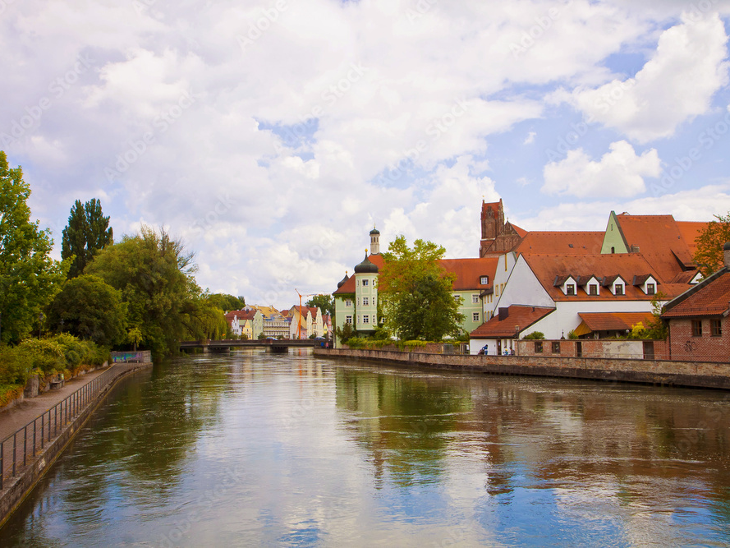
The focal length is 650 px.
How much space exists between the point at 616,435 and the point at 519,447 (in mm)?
3395

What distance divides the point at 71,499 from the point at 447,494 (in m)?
6.85

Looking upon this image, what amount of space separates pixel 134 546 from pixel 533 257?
4867 cm

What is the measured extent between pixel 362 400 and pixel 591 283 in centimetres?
2878

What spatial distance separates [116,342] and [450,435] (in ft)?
147

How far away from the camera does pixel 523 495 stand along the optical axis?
1165 centimetres

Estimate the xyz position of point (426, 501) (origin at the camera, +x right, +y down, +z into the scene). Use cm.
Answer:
(109, 402, 1143)

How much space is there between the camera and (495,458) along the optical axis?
14.9 m

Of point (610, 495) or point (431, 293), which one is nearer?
point (610, 495)

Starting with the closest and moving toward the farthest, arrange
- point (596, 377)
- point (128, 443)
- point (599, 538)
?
1. point (599, 538)
2. point (128, 443)
3. point (596, 377)

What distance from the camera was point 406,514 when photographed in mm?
10739

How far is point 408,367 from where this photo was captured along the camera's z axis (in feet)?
182

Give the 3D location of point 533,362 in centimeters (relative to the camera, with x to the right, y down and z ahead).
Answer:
(1083, 571, 4158)

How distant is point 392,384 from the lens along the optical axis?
1495 inches

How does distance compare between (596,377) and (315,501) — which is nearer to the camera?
(315,501)

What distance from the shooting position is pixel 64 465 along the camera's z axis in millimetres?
14570

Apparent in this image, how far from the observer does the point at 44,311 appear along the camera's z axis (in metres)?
47.5

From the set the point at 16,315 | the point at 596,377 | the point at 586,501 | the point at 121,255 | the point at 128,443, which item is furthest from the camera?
the point at 121,255

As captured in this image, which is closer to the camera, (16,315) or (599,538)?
(599,538)

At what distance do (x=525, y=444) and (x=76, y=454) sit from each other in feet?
36.6

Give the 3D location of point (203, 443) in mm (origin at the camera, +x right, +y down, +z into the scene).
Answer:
(-4334, 4535, 17363)

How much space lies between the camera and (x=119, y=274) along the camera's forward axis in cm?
5976

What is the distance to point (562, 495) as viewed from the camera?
11.6m
